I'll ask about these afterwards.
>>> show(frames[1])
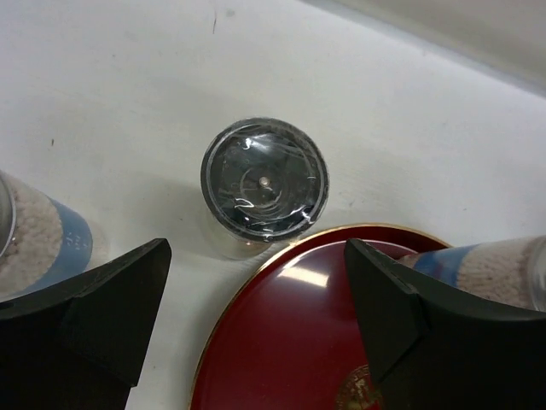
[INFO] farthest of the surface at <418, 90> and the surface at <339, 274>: surface at <418, 90>
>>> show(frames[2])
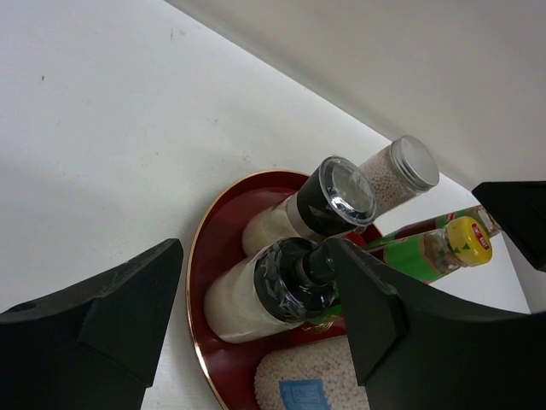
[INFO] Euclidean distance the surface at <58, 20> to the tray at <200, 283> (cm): 31
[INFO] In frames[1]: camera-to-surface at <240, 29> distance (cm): 32
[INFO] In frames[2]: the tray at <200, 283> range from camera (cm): 30
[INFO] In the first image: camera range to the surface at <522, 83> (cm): 38
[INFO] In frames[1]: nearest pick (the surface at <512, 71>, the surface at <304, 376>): surface at <304, 376>
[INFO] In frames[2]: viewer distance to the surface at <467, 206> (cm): 73
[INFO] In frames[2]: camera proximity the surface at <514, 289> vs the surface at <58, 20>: surface at <58, 20>
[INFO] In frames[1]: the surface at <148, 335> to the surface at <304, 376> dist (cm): 18
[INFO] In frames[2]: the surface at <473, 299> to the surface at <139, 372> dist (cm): 62
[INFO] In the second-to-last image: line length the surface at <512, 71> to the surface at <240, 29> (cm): 32
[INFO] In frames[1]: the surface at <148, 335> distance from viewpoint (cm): 12
